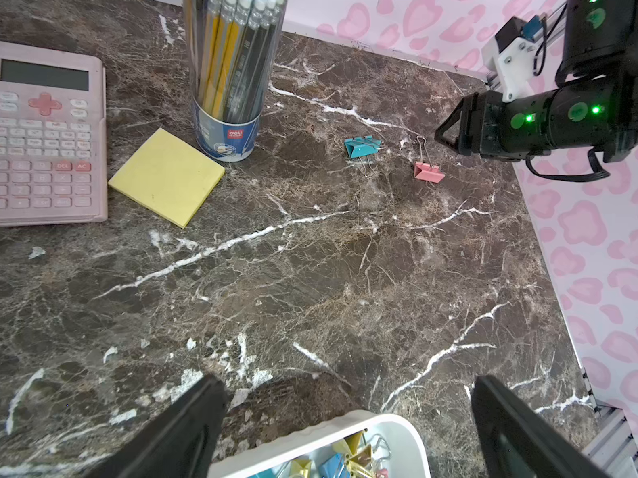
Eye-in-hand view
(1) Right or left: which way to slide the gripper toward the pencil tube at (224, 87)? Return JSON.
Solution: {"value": "left"}
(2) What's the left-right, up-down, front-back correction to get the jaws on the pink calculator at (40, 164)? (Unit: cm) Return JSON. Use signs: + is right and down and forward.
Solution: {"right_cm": -27, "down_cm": -3, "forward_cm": 17}
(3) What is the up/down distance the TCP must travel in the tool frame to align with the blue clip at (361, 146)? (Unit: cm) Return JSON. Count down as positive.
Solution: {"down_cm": -2}
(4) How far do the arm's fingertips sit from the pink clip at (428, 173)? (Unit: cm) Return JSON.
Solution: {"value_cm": 40}
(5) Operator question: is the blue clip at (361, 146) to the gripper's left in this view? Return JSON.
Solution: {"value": false}
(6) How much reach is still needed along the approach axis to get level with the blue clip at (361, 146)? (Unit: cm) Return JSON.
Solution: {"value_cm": 34}
